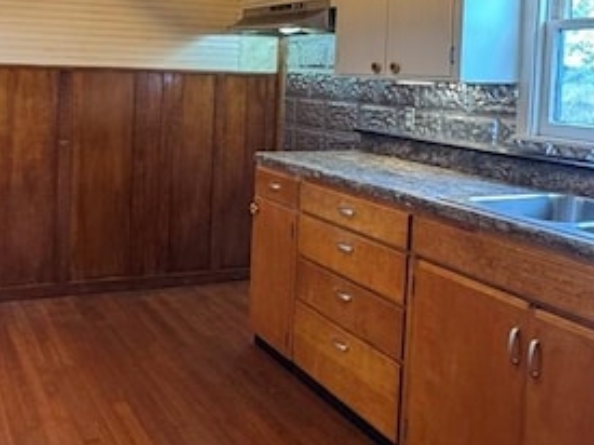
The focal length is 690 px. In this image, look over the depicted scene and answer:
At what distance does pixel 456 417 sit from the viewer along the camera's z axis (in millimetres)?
2311

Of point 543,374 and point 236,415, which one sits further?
point 236,415

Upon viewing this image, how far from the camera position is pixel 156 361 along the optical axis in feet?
10.4

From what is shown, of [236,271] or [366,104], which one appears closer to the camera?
[366,104]

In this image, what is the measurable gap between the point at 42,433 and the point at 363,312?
1.24 meters

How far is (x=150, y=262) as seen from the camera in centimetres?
416

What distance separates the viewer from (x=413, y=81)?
3048 millimetres

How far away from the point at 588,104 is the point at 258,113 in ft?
6.78

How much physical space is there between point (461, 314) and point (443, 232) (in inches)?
9.7

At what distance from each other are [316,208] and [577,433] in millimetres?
1232

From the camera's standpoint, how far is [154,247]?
4.16 m

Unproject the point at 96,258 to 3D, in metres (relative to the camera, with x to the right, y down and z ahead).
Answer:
(-1.19, 0.21, 3.99)

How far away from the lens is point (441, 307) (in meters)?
2.32

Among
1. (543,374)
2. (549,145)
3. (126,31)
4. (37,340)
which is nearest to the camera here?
(543,374)

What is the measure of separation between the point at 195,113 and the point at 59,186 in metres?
0.94

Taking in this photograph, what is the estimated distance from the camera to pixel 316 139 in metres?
4.01

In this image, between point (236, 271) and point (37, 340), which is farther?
point (236, 271)

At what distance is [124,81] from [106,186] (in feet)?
2.08

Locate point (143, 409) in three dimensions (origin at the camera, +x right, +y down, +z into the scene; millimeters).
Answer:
(-610, 717, 2761)

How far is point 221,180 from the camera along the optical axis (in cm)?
431

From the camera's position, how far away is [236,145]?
4318mm

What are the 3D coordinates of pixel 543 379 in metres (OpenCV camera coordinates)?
(0.61, 0.38, 2.01)

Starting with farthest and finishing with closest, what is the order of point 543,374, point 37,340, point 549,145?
point 37,340, point 549,145, point 543,374
